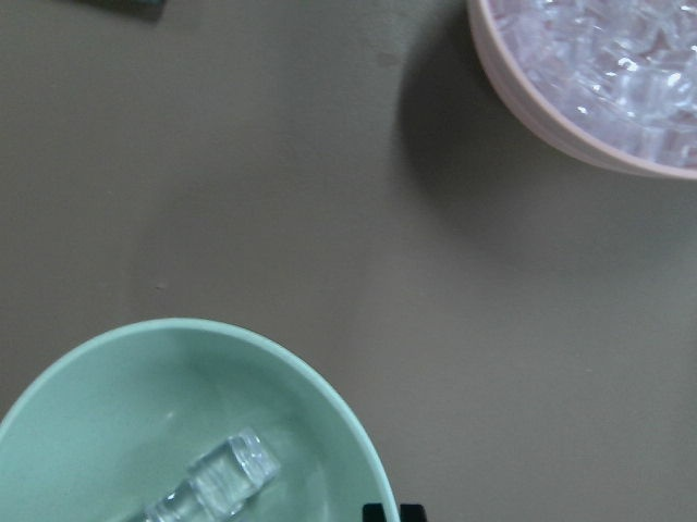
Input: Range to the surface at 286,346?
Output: Around 29.8 cm.
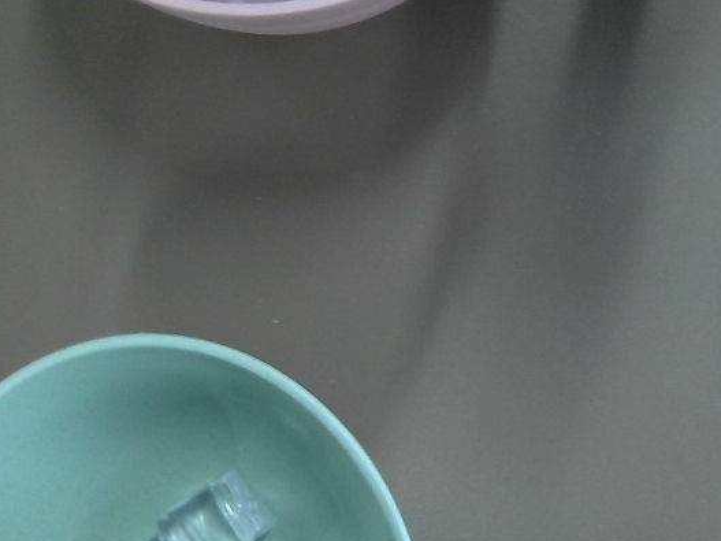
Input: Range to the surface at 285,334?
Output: Around 27.9 cm.
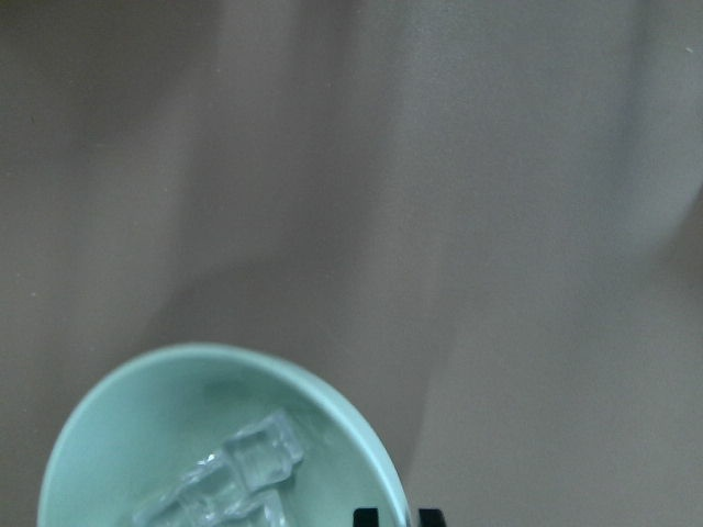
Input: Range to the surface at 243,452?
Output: Around 20.2 cm.
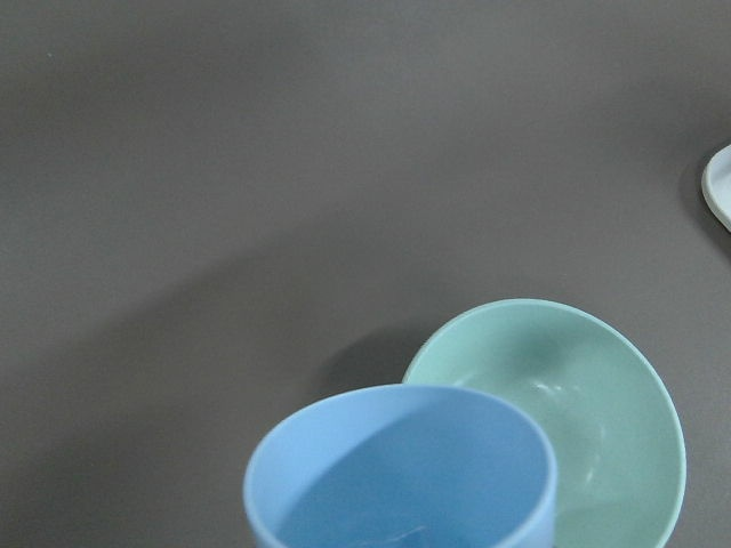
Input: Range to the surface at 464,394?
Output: Around 16.4 cm.
